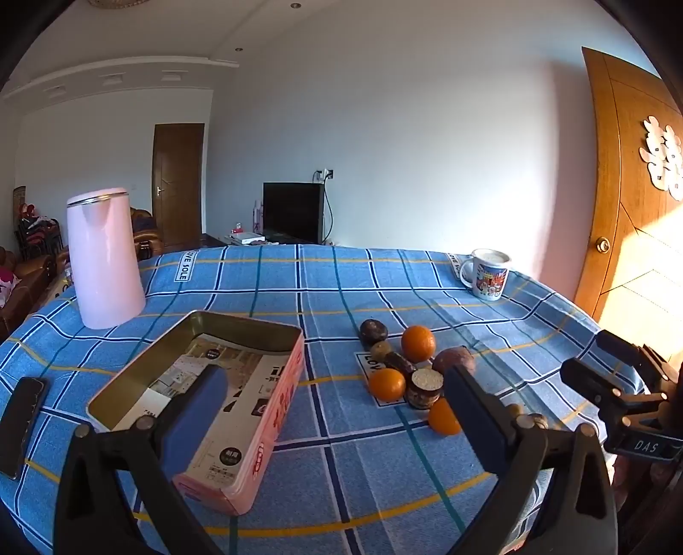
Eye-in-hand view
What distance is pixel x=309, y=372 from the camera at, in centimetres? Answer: 28cm.
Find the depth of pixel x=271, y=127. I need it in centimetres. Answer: 218cm.
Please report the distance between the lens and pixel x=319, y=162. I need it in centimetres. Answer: 184cm.
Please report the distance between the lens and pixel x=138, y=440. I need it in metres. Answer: 0.05m.
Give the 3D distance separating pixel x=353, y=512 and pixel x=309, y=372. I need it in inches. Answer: 7in.
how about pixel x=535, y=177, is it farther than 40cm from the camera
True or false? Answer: True.
